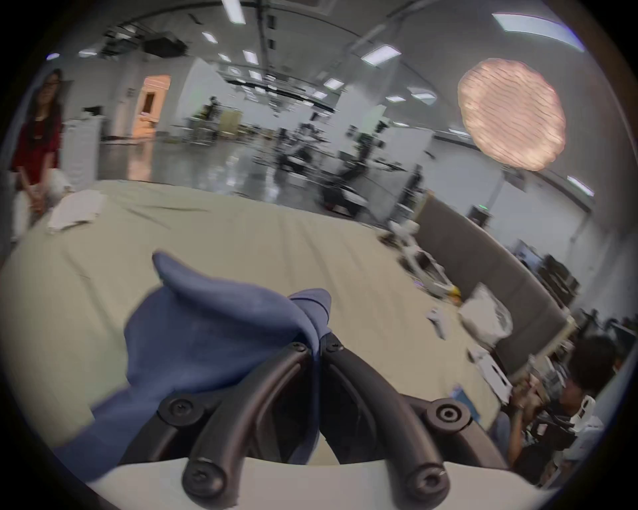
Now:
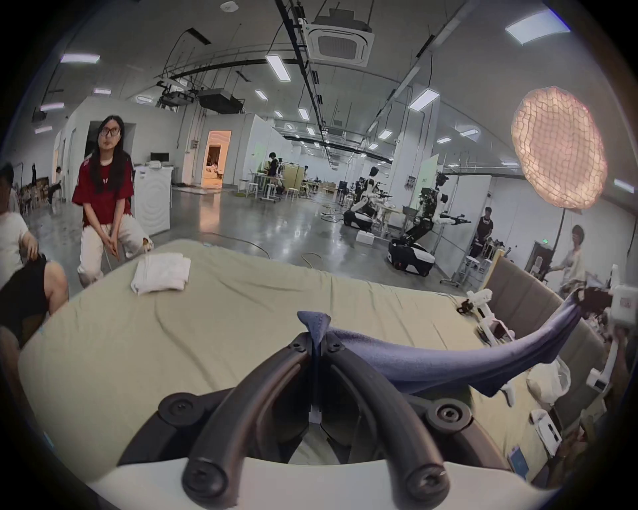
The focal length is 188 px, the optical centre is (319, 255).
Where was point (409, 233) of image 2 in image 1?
[342, 176]
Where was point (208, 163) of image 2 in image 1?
[142, 112]
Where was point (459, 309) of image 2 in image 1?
[380, 238]
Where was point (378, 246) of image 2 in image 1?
[310, 189]
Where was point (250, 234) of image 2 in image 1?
[179, 179]
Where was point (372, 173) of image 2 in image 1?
[312, 118]
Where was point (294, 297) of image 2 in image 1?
[197, 215]
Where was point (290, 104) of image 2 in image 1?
[239, 48]
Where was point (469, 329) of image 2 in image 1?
[391, 258]
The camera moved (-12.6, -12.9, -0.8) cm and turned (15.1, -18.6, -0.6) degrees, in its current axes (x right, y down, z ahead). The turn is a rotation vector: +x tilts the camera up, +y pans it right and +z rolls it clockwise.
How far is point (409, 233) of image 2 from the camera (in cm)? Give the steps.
Match in image 1: (342, 176)
Lens distortion: too large to triangulate
Depth ≈ 255.2 cm
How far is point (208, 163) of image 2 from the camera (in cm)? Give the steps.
Match in image 1: (142, 112)
Lens distortion: too large to triangulate
Depth ≈ 577.6 cm
